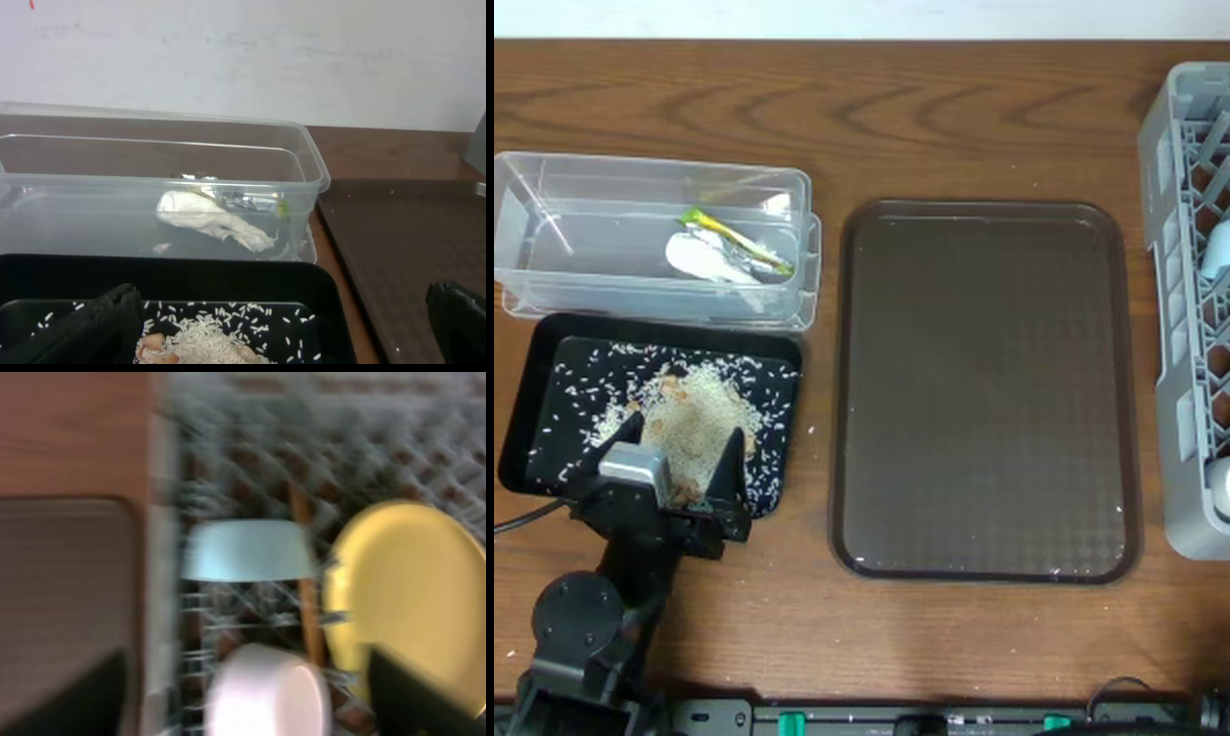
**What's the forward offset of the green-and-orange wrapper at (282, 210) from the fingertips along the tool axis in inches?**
6.8

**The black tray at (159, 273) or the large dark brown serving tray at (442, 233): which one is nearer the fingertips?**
black tray

